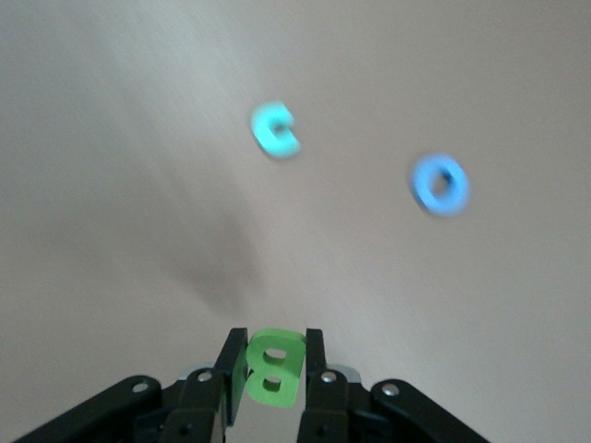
Give the true size of the turquoise C-shaped letter at <271, 122> along its longest axis. Round it.

3 centimetres

Give the depth of the turquoise C-shaped letter at <271, 122> relative to the camera. Round it.

20 centimetres

Would you mind estimating how wide the turquoise C-shaped letter at <271, 122> is? Round it.

2 centimetres

